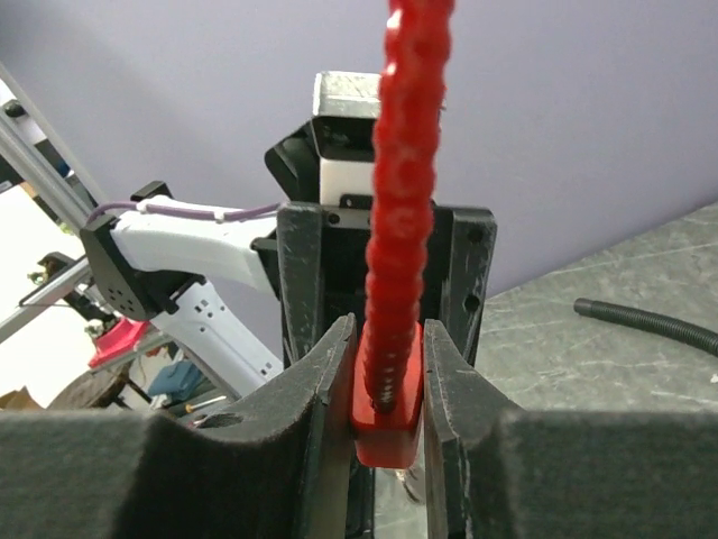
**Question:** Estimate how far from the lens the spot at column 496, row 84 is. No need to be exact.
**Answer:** Measured from the camera, the spot at column 496, row 84 is 70 centimeters away.

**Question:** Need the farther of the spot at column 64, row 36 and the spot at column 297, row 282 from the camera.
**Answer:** In this photo, of the spot at column 64, row 36 and the spot at column 297, row 282, the more distant one is the spot at column 64, row 36.

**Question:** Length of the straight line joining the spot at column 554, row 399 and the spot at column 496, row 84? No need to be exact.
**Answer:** The real-world distance between the spot at column 554, row 399 and the spot at column 496, row 84 is approximately 46 centimeters.

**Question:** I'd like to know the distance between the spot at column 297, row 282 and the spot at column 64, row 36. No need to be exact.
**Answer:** The spot at column 297, row 282 and the spot at column 64, row 36 sit about 70 centimeters from each other.

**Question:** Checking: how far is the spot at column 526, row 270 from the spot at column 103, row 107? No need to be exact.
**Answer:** Between the spot at column 526, row 270 and the spot at column 103, row 107, the distance is 73 centimeters.

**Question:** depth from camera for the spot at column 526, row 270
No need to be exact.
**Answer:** The range from the camera to the spot at column 526, row 270 is 85 centimeters.

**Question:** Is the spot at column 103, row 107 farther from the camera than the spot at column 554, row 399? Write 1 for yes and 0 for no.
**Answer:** 1

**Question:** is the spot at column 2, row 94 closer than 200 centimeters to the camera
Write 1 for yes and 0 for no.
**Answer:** 1

